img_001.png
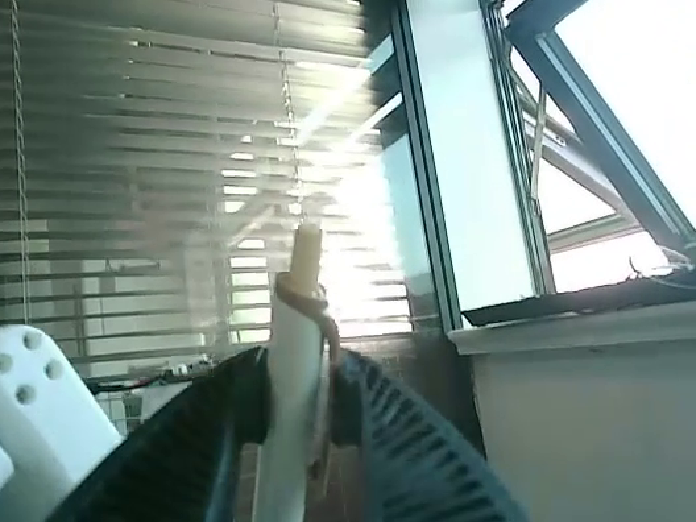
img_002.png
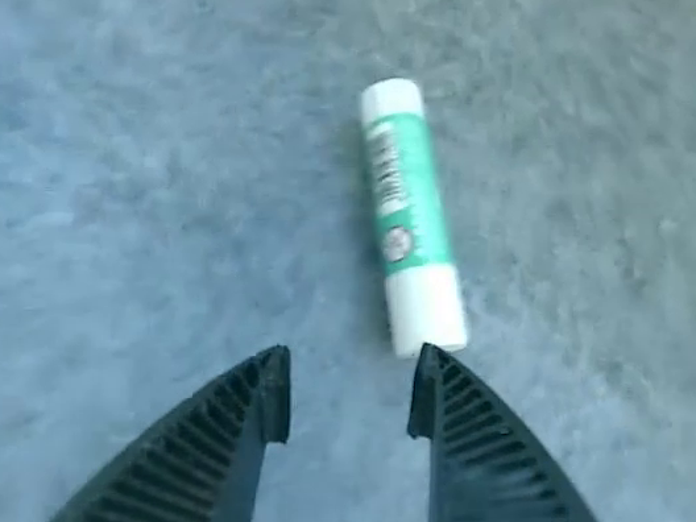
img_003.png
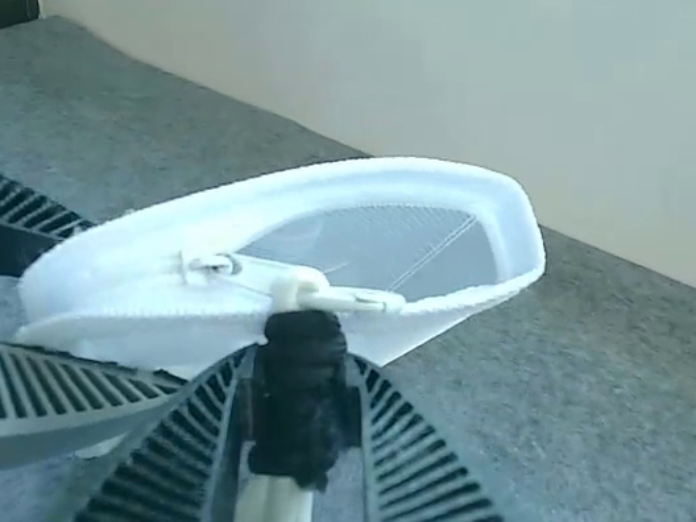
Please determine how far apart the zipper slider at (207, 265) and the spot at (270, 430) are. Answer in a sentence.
The distance is about 40 mm.
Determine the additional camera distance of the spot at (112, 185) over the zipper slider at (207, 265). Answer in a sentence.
That's about 314 mm.
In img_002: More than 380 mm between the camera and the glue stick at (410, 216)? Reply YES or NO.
NO
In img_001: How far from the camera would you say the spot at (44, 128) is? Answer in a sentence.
I'd say 629 mm.
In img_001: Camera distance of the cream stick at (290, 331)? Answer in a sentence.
The depth is 115 mm.
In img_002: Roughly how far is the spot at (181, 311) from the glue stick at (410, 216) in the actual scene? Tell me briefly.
approx 72 mm
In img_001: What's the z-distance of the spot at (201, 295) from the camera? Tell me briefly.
Estimated at 681 mm.
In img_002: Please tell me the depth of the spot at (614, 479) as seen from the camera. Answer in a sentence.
The spot at (614, 479) sits about 163 mm away.
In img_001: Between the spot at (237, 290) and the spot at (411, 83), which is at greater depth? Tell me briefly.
the spot at (411, 83)
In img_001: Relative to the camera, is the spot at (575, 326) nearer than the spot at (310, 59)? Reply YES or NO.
YES
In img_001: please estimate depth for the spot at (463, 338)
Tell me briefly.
Roughly 741 mm from the viewpoint.
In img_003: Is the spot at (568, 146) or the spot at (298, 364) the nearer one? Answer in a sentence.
That would be the spot at (298, 364).
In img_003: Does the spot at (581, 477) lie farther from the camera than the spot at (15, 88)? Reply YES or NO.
NO
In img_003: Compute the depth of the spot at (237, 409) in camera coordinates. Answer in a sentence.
The depth is 108 mm.
